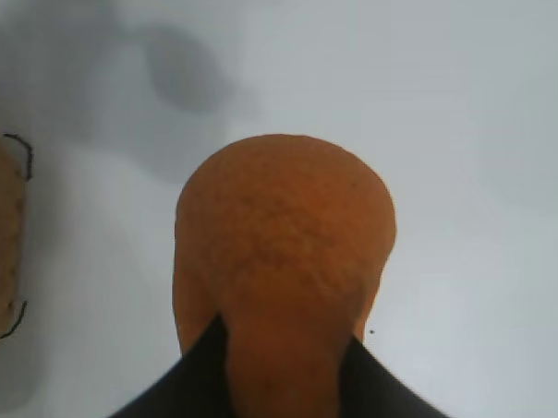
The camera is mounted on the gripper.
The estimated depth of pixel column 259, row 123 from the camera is 33.5 cm.
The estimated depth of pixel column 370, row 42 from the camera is 33.3 cm.
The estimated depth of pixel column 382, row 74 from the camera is 33.2 cm.
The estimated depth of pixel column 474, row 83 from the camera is 32.9 cm.
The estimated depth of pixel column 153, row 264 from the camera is 33.6 cm.
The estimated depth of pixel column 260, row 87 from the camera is 33.6 cm.
